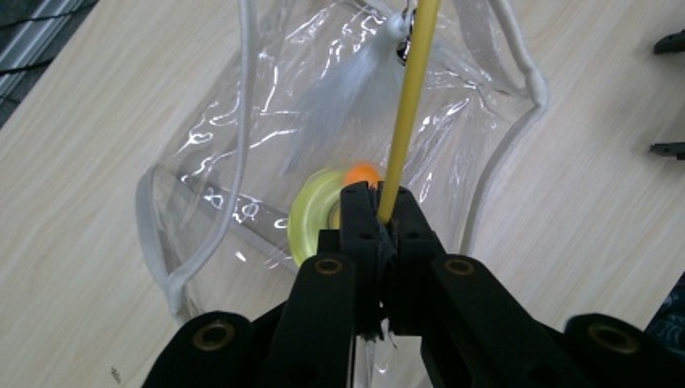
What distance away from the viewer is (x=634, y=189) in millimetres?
337

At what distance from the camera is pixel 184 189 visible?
0.322 m

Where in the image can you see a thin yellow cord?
[409,104]

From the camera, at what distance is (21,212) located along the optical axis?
320mm

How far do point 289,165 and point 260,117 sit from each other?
53 millimetres

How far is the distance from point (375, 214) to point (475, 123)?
0.263 meters

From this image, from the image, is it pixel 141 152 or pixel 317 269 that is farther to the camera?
pixel 141 152

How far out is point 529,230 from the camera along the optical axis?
332mm

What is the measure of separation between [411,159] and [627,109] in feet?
0.720

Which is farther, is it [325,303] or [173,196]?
[173,196]

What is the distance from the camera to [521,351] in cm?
5.1

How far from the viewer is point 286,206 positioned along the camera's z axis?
1.066 ft

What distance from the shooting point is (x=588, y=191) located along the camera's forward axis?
335 millimetres

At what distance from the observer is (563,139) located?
1.100 ft

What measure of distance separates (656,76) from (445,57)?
211mm

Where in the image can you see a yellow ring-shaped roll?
[314, 214]

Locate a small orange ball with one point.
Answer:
(361, 173)

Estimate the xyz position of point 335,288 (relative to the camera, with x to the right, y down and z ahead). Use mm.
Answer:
(-1, 18, 68)

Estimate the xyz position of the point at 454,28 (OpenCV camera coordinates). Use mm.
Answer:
(106, -157, 330)
